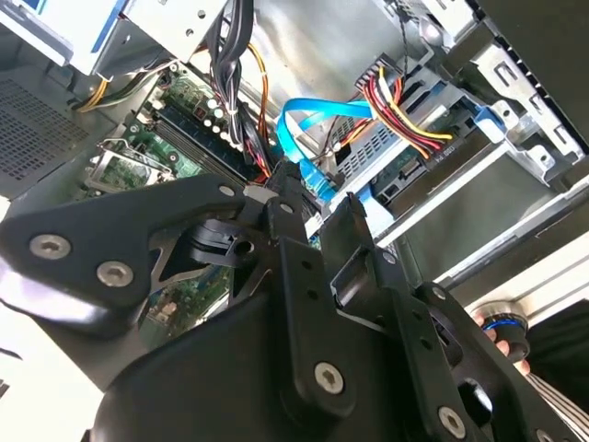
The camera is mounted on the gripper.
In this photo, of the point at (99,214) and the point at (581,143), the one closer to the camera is the point at (99,214).
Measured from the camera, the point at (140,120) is thirty-two centimetres away.
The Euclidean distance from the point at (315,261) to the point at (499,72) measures fourteen centimetres.
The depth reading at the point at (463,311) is eleven centimetres.
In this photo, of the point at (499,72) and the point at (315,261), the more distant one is the point at (499,72).
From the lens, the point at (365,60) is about thirty-two centimetres away.
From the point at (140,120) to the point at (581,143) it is thirty-two centimetres.
